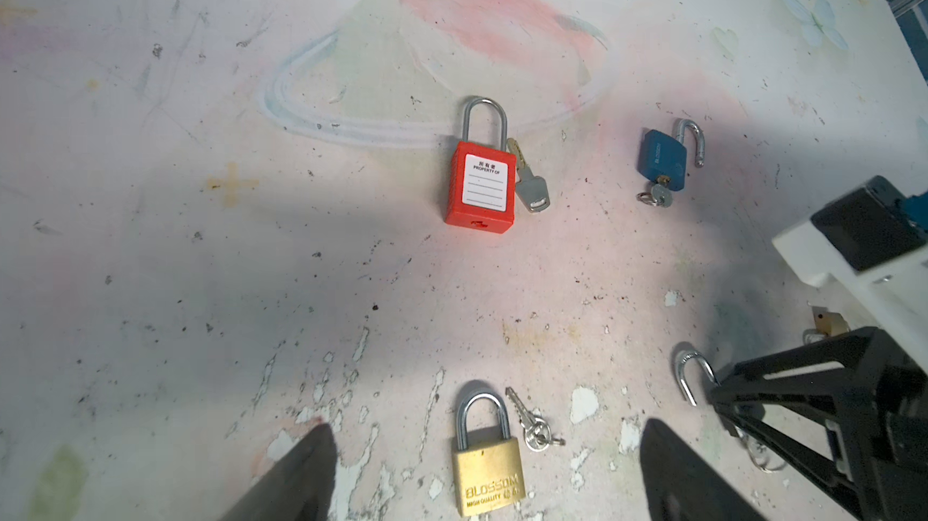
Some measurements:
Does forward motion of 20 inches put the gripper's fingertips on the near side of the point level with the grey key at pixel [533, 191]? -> no
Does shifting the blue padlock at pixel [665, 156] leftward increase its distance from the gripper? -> no
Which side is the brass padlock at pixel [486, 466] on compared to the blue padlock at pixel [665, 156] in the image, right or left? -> left
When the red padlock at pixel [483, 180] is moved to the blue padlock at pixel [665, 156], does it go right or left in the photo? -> right
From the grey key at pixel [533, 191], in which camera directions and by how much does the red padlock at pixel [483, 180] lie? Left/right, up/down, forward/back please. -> left by 1.4 inches, up by 0.1 inches, back by 1.2 inches
